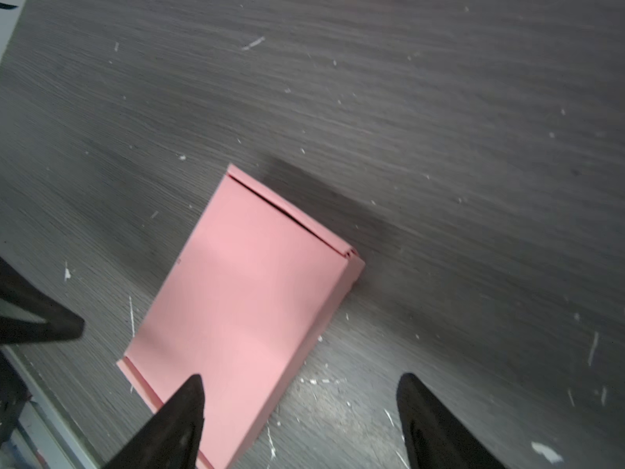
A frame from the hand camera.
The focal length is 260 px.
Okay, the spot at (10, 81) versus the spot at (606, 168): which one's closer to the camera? spot at (606, 168)
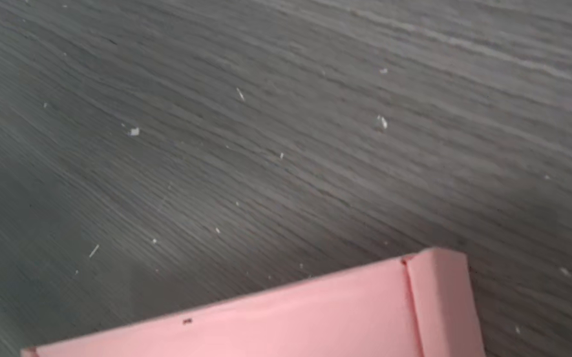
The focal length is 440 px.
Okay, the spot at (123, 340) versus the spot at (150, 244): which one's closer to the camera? spot at (123, 340)
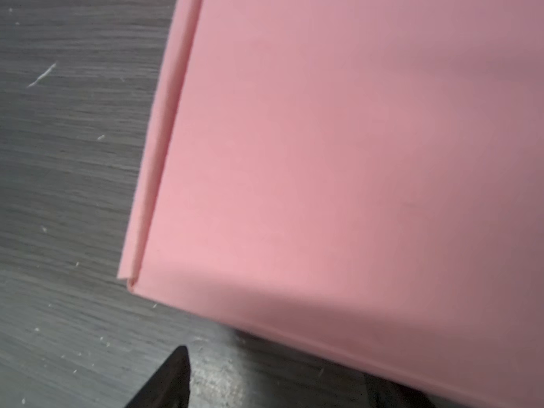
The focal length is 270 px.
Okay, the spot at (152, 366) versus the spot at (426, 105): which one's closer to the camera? spot at (426, 105)
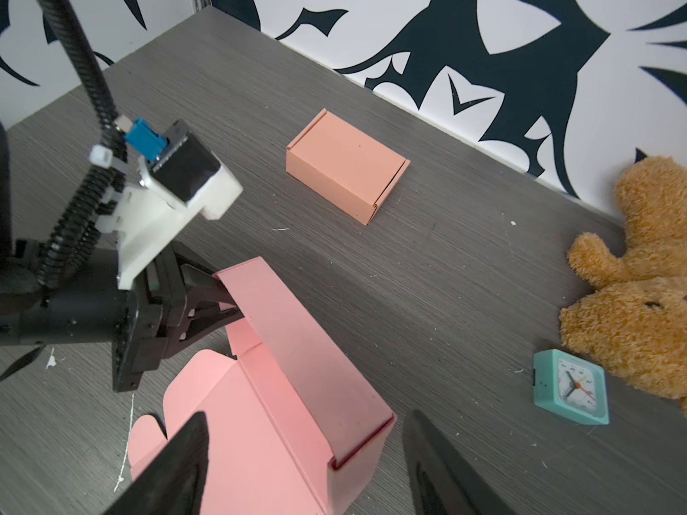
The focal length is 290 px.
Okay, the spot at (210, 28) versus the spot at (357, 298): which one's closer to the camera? spot at (357, 298)
